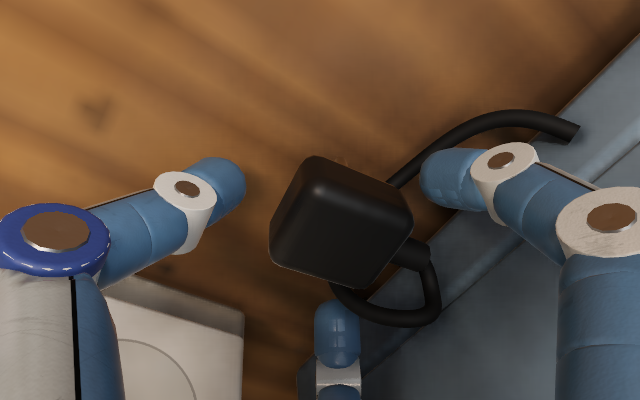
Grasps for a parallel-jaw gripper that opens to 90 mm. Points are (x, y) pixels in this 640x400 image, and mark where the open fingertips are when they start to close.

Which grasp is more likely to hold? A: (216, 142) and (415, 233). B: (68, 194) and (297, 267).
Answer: A

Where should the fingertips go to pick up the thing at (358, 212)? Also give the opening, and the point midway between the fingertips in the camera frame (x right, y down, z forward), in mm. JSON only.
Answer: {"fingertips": [[219, 178], [419, 214]], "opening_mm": 79, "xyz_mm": [2, -1, 144]}

